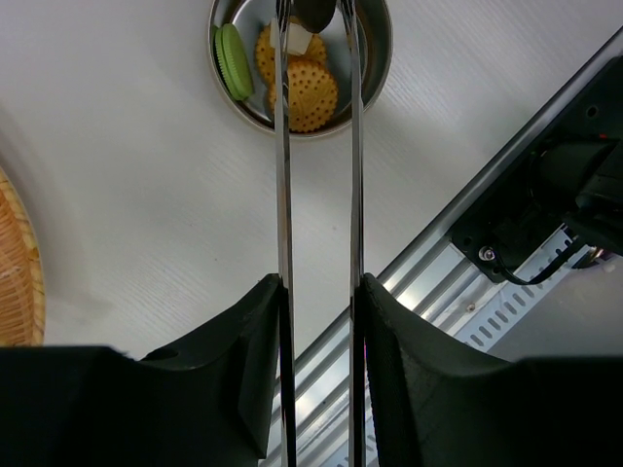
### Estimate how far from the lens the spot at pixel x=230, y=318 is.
9.8 centimetres

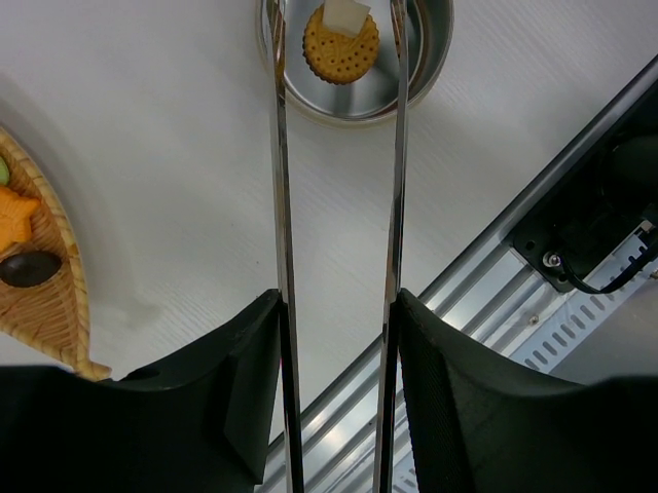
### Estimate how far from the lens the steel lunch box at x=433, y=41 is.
25.1 centimetres

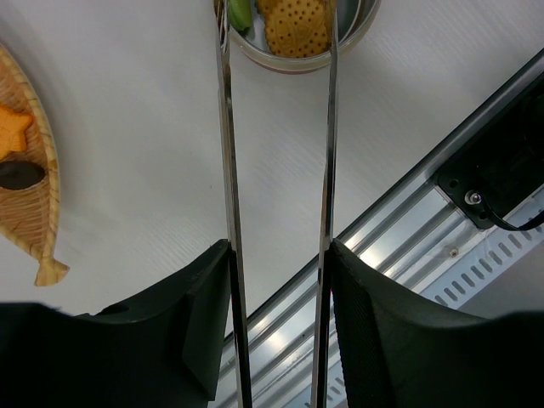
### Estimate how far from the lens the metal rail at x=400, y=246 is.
30.3 centimetres

